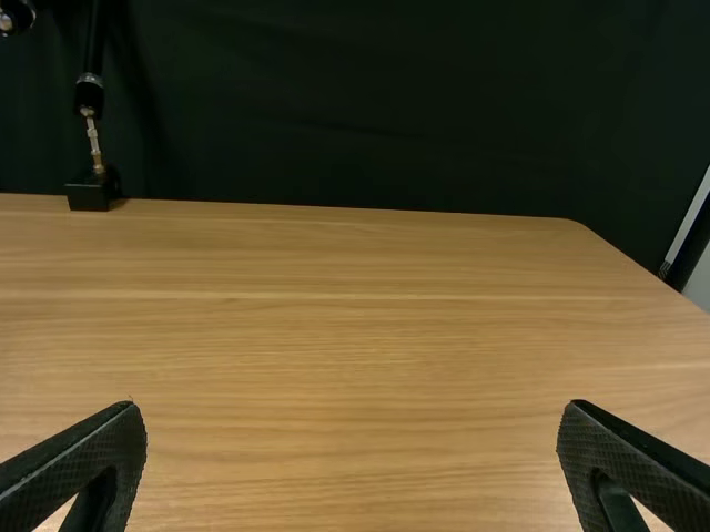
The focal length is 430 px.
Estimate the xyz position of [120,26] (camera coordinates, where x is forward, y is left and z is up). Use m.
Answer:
(0.569, 0.304, 0.324)

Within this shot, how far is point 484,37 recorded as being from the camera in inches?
24.18

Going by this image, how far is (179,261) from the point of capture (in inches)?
18.00

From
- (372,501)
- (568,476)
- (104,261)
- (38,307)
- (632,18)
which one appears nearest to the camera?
(568,476)

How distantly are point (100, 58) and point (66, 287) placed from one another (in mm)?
334

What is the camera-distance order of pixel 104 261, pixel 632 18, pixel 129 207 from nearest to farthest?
pixel 104 261, pixel 129 207, pixel 632 18

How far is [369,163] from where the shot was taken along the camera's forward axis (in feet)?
2.24

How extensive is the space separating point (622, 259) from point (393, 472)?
47.6cm

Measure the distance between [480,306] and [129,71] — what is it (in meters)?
0.56

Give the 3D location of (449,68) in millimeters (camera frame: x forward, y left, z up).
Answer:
(629, -149, 294)

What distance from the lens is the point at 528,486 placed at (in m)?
0.26

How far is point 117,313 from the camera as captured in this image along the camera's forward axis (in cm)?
37.2

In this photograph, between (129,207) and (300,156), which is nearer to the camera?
(129,207)

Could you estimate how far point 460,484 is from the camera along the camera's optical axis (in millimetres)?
260

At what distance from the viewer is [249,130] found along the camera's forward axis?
642mm

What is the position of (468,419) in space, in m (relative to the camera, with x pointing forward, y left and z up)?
(0.305, -0.086, -0.108)

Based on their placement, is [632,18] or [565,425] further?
[632,18]

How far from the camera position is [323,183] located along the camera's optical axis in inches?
27.19

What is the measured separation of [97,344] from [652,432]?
1.392 feet

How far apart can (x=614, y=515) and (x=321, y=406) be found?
24.1 centimetres

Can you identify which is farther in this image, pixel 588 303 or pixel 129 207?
pixel 129 207

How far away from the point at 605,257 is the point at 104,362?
1.927 feet

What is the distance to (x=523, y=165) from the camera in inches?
27.78
